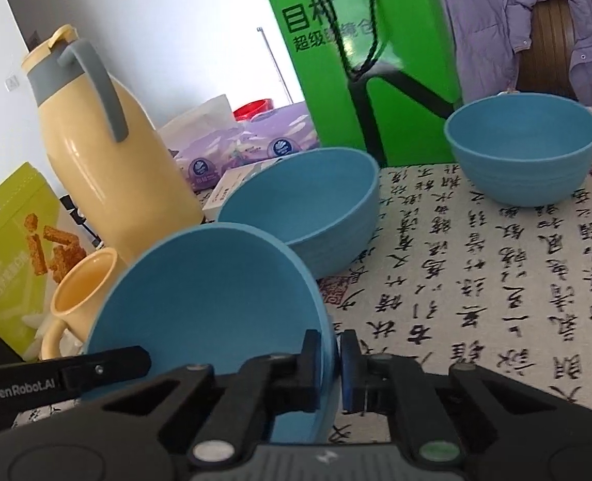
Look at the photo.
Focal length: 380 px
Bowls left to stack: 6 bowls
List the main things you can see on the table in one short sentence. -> There are three blue bowls, a yellow jug, a yellow cup, a green bag, a snack packet and some purple packs.
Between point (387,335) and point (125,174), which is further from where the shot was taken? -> Point (125,174)
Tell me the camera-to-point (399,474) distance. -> 5 centimetres
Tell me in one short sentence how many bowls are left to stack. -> There are 6 bowls left to stack.
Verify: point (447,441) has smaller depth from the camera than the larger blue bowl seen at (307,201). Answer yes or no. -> Yes
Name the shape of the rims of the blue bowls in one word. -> Round
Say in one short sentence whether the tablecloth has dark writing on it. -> Yes, the tablecloth has dark writing on it.
